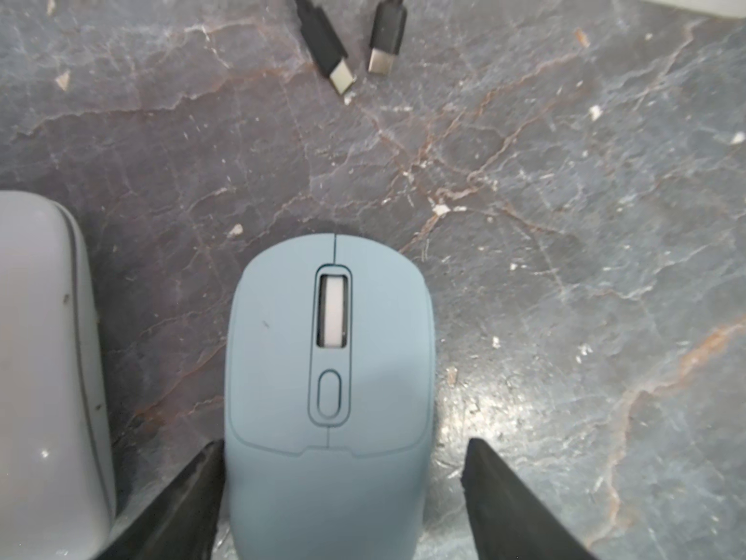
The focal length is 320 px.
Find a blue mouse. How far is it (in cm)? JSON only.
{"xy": [332, 343], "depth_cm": 8.7}
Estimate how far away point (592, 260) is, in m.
0.11
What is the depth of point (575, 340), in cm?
11.2
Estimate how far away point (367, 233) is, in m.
0.11
